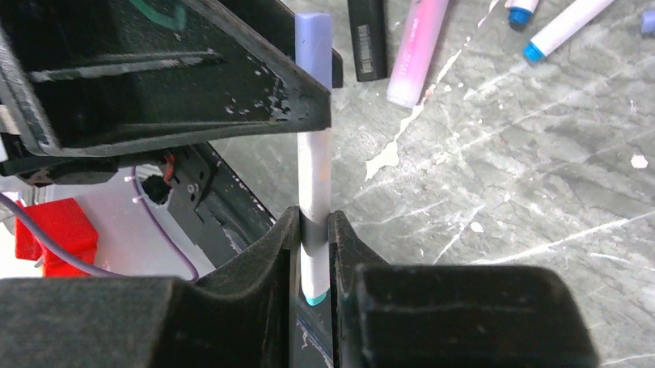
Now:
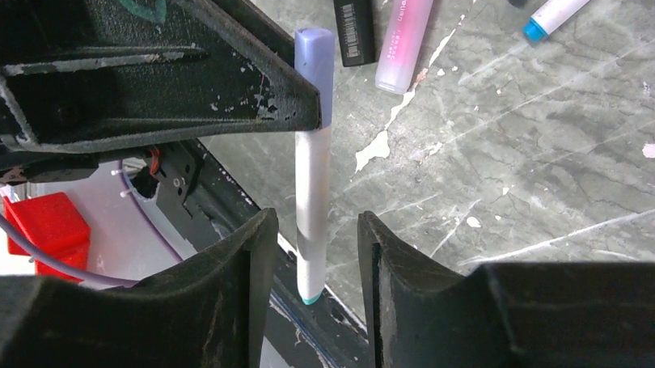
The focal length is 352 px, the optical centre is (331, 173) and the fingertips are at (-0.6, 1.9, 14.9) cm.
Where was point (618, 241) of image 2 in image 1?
[610, 244]
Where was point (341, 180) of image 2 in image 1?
[352, 188]
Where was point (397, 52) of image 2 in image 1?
[408, 69]
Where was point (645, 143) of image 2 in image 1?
[633, 154]
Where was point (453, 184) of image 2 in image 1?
[458, 191]
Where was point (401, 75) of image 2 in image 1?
[411, 90]
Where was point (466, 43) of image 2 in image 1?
[471, 62]
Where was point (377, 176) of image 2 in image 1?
[386, 184]
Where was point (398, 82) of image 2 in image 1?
[408, 96]
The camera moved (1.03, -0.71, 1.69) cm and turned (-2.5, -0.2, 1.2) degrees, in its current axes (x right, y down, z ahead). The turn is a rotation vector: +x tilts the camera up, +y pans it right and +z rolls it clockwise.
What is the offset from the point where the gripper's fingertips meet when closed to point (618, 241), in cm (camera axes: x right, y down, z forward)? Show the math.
Same point in image 1: (610, 244)
Lens distortion: small
With the camera's turn undone = (610, 244) rotated by (2.5, 0.2, -1.2) degrees = (611, 222)
Disparity in y = 222 - 241 = -19 px
Pixels from centre = 222 - 173 = 49 px
Depth = (focal length * move down - pixels from centre * move ahead) / disparity = (352 * (-0.71) - 49 * 1.69) / (-19) = (-249.92 - 82.81) / (-19) = -332.73 / (-19) = 17.5 cm
Right of the camera: about 14.5 cm
Down from the camera: about 3.4 cm
From the fingertips = (right, down, depth) - fingertips = (14.5, 3.4, 17.5) - (-0.6, 1.9, 14.9) = (15.1, 1.5, 2.6) cm
Between the fingers? no
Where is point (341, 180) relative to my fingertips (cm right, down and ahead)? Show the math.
Same point in image 1: (352, 188)
Lens distortion: small
With the camera's turn undone = (352, 188) rotated by (2.5, 0.2, -1.2) degrees = (353, 172)
Disparity in x = 353 - 341 = 12 px
Pixels from centre = 353 - 331 = 22 px
Depth = (focal length * move right - pixels from centre * move ahead) / disparity = (352 * 1.03 - 22 * 1.69) / 12 = (362.56 - 37.18) / 12 = 325.38 / 12 = 27.1 cm
Right of the camera = (x - centre x) * depth / focal length = (341 - 331) * 27.1 / 352 = 0.8 cm
Down from the camera = (y - centre y) * depth / focal length = (180 - 173) * 27.1 / 352 = 0.5 cm
From the fingertips = (right, down, depth) - fingertips = (0.8, 0.5, 27.1) - (-0.6, 1.9, 14.9) = (1.4, -1.4, 12.2) cm
Between the fingers? no
